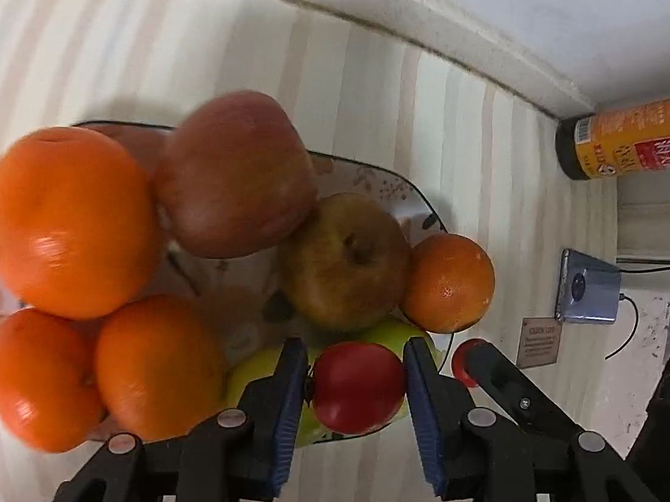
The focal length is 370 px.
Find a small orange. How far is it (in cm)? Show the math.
Pixel: (448, 282)
Opposite edges: (439, 333), (460, 236)
Apparent span = √((460 - 439)² + (333 - 236)²) = 99 px
Real span ≈ 5.2 cm
Distance from the camera = focal length · real span / apparent span = 370 · 5.2 / 99 = 19.4 cm
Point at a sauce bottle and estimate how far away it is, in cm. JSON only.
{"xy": [651, 136], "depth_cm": 23.1}
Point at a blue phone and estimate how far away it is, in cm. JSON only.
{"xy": [588, 287], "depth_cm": 35.0}
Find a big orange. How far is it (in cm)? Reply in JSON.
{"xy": [68, 219], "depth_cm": 9.5}
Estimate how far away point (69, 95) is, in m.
0.149
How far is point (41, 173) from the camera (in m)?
0.089
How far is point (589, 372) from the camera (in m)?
0.377
